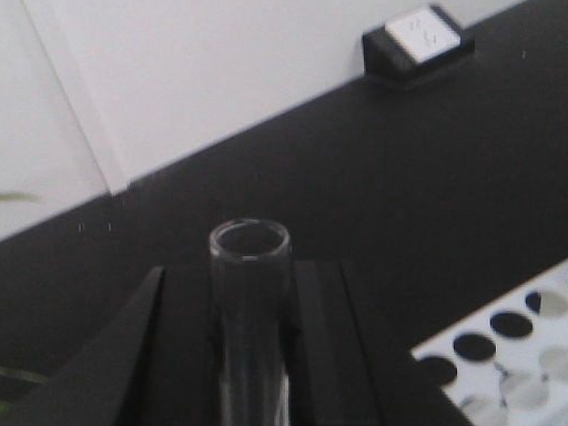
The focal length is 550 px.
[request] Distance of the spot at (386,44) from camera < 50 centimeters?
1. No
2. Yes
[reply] 1
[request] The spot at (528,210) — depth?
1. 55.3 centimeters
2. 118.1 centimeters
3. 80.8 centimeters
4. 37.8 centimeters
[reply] 1
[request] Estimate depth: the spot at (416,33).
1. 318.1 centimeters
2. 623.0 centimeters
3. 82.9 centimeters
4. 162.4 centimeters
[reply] 3
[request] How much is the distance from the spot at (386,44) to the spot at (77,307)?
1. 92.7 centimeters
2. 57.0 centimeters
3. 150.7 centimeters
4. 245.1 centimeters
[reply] 2
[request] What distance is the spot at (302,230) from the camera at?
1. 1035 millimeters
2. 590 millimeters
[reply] 2
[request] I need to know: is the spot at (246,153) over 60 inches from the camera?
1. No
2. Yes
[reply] 1
